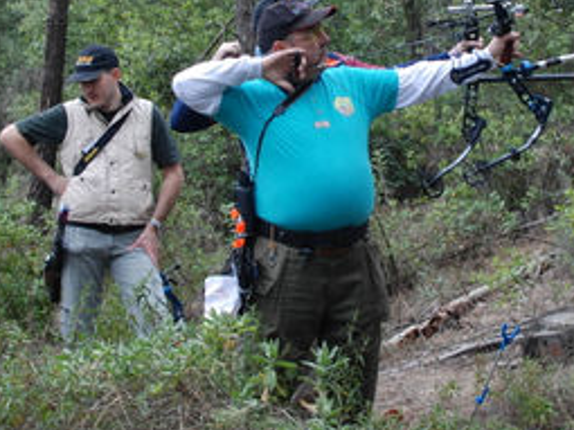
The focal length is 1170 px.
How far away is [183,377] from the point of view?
13.2 feet

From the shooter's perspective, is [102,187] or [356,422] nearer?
[356,422]

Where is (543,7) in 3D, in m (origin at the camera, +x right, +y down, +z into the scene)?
(3.07, -2.48, 13.67)

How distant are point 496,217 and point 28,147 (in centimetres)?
562

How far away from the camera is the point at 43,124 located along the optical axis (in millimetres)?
6658

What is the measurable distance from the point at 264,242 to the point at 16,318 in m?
4.46

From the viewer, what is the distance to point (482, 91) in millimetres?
12922

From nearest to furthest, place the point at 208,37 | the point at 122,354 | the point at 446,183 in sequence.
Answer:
the point at 122,354
the point at 446,183
the point at 208,37

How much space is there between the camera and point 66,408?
406 centimetres

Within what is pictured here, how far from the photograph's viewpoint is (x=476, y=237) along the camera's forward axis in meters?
11.2

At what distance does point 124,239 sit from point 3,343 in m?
1.74

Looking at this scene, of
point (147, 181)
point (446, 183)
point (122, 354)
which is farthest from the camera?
point (446, 183)

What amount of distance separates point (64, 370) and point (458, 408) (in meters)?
2.98

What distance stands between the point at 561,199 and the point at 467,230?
3.60 feet

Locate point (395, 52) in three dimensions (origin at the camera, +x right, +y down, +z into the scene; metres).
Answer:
(1.31, -1.97, 14.07)

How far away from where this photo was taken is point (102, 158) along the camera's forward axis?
6572mm

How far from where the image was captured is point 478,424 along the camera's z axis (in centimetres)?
558

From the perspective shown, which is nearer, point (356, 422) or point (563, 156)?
point (356, 422)

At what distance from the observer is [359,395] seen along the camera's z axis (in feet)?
15.8

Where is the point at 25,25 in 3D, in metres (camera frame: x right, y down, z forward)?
(-4.79, -3.50, 21.81)

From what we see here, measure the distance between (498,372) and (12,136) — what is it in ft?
10.2

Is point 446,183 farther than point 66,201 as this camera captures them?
Yes

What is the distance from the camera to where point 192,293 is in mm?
9448
